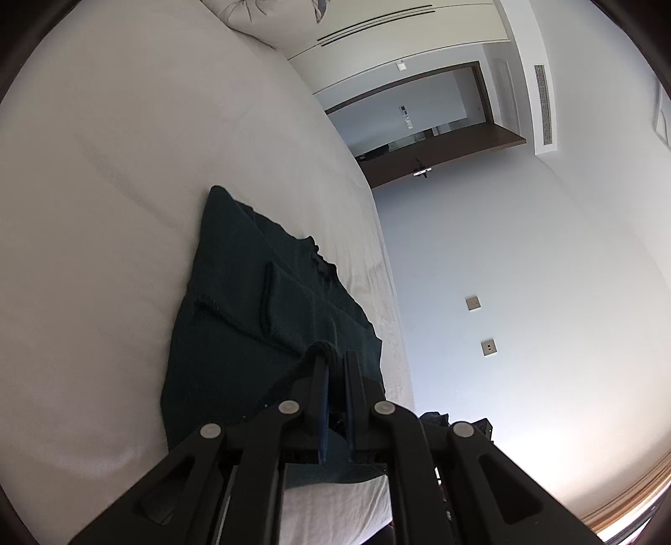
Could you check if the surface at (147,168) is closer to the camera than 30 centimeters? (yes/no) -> Yes
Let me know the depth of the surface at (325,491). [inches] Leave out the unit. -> 10.0
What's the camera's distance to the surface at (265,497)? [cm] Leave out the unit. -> 4.2
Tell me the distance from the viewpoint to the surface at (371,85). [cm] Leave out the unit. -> 182.7
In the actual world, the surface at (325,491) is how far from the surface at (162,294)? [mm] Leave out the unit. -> 299
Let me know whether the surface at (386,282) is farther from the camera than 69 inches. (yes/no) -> No
